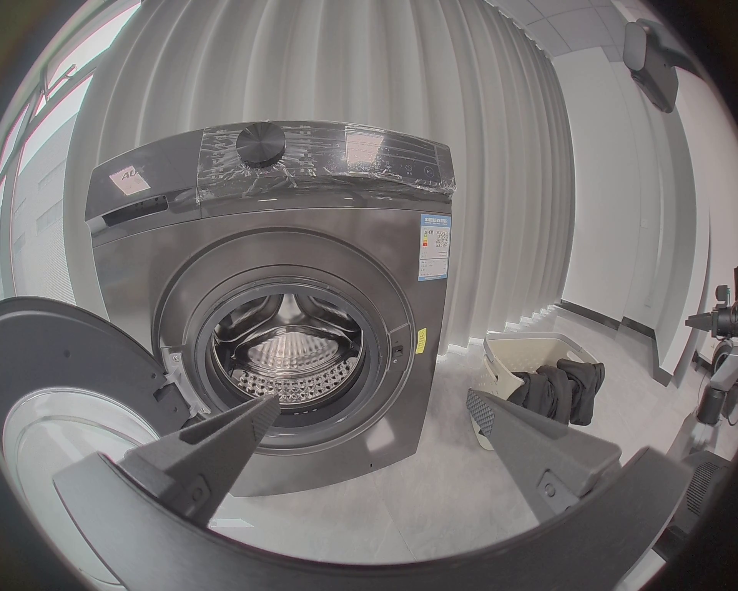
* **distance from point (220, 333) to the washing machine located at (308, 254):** 0.475 m
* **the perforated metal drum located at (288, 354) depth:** 0.594 m
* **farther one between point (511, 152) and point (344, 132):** point (511, 152)
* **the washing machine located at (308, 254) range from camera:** 0.259 m
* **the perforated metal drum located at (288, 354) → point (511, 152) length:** 1.512 m
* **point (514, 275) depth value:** 1.121 m
